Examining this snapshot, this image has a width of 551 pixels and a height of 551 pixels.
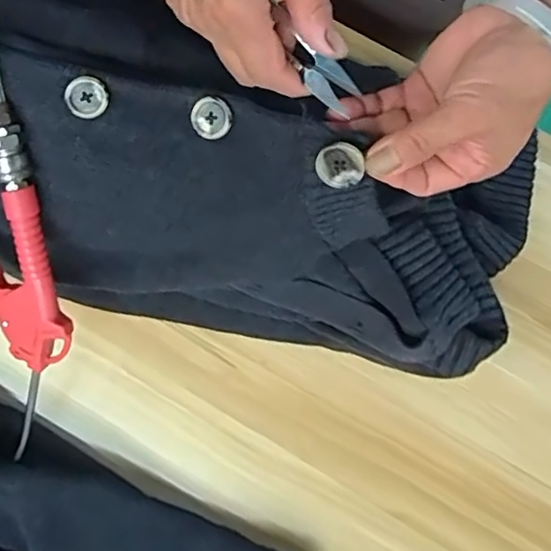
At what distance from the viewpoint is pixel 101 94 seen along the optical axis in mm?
339

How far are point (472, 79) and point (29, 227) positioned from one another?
27.6 centimetres

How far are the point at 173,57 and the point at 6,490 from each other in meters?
0.325

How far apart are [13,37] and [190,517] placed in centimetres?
36.8

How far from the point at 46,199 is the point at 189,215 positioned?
0.314ft

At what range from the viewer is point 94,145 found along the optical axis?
35.2 cm

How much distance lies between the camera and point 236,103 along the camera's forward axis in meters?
0.344

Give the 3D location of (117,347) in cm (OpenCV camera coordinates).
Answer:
(-12.8, 5.1, 48.4)

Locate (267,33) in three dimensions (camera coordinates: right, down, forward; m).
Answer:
(-0.003, -0.122, 0.275)

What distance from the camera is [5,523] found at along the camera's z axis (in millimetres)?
451

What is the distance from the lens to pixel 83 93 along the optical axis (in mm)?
336

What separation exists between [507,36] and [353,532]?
389mm

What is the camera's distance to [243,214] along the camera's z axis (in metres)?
0.366

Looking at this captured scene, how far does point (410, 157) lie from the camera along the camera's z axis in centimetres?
31.4

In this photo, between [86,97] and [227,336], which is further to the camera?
[227,336]

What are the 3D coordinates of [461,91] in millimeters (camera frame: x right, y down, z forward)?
(94, -96, 293)

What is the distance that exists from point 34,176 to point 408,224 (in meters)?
0.265

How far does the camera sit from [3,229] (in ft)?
1.297

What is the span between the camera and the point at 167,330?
49.0 centimetres
